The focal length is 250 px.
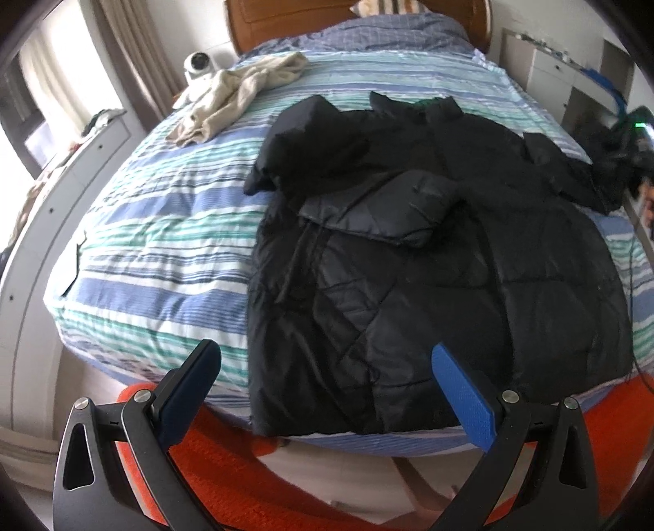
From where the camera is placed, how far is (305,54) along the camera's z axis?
0.919 metres

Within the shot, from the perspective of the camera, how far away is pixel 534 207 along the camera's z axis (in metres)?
0.250

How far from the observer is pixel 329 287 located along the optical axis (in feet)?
0.743

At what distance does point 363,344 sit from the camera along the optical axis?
19.6 cm

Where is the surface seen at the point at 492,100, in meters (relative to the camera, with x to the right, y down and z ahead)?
(0.527, -0.539, 0.526)

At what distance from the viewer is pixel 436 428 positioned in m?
0.165

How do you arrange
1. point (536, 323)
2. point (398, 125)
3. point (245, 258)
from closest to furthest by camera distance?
point (536, 323), point (245, 258), point (398, 125)

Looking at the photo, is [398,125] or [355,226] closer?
[355,226]

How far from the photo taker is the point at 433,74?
65.3 centimetres

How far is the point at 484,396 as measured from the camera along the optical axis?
0.208 ft

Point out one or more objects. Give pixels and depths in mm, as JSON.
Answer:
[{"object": "bed", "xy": [164, 229], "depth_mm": 362}, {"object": "beige garment", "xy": [241, 94], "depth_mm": 560}, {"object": "black jacket", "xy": [429, 262], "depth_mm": 218}]

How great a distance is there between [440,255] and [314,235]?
0.131m

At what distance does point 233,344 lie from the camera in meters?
0.235

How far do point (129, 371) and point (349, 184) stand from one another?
446 mm

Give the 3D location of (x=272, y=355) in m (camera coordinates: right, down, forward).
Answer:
(-0.042, 0.068, 0.191)

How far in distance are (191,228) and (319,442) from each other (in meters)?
0.351

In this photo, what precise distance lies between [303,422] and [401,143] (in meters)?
0.419

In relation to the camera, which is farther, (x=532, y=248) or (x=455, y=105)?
(x=455, y=105)
